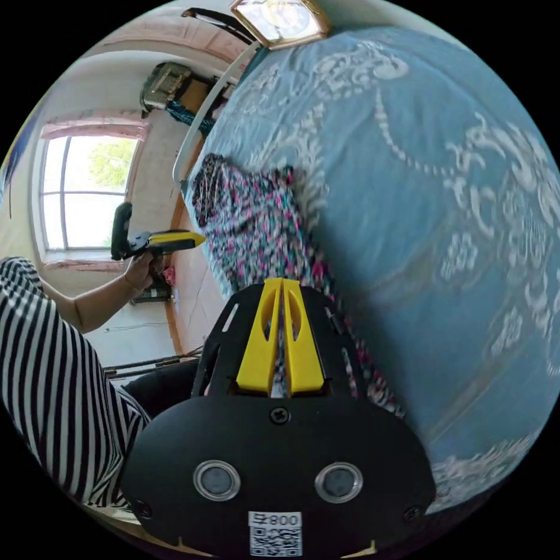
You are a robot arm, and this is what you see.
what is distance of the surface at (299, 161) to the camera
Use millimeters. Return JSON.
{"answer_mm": 238}
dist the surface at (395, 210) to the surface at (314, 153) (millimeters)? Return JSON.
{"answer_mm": 155}
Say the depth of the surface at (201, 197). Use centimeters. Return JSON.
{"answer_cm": 43}
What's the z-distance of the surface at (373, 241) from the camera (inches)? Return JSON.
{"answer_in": 7}
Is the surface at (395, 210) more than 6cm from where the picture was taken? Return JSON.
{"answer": true}
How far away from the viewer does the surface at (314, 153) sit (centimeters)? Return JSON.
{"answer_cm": 22}
